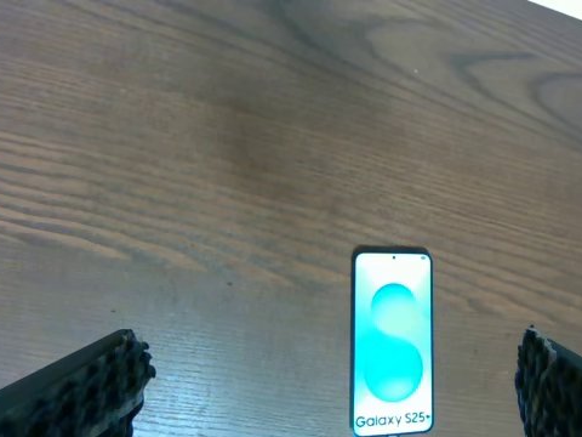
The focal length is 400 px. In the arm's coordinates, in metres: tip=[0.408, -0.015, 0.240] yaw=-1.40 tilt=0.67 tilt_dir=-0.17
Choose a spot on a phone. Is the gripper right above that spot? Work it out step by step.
Phone: at (391, 352)
Spot straight below the gripper: (259, 305)
Gap right in the image ≈ 0.115 m
Gap up in the image ≈ -0.041 m
Image right, in the arm's axes = (cos(yaw), sin(yaw)) = (cos(-1.40), sin(-1.40)) = (0.170, -0.985)
Image up, in the arm's axes = (-sin(yaw), cos(yaw)) = (0.985, 0.170)
Move = gap right × image right + gap up × image up = 0.115 × (0.170, -0.985) + (-0.041) × (0.985, 0.170) = (-0.021, -0.120) m
Goal = tip + move = (0.408, -0.015) + (-0.021, -0.120) = (0.387, -0.135) m
Length of the move = √((-0.021)² + (-0.120)²) = 0.122 m
Lined up (within 0.02 m)? 0.122 ≥ 0.02, so no
